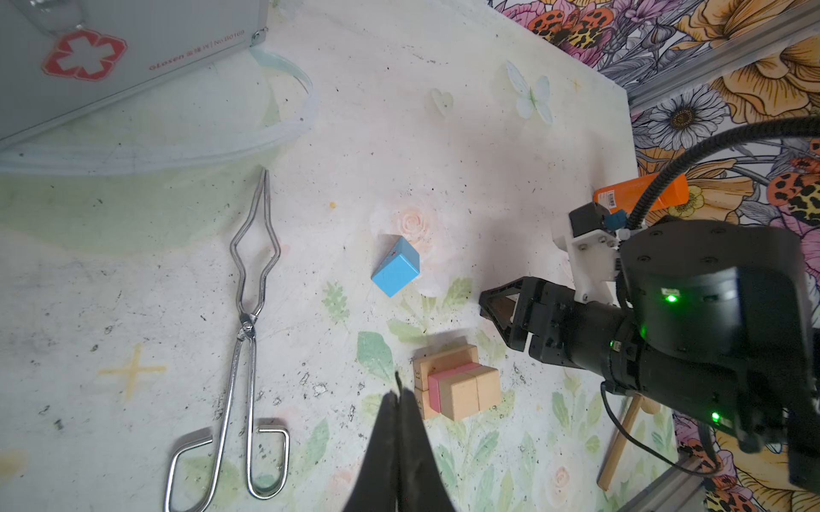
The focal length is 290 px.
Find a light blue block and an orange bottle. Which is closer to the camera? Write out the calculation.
Light blue block: pixel (397, 271), depth ≈ 27.2 cm
Orange bottle: pixel (619, 196), depth ≈ 46.5 cm
Depths: 27.2 < 46.5
Answer: light blue block
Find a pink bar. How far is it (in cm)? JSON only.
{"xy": [468, 367], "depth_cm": 29.2}
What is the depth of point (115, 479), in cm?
17.9
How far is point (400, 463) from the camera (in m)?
0.066
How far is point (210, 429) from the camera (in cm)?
20.4
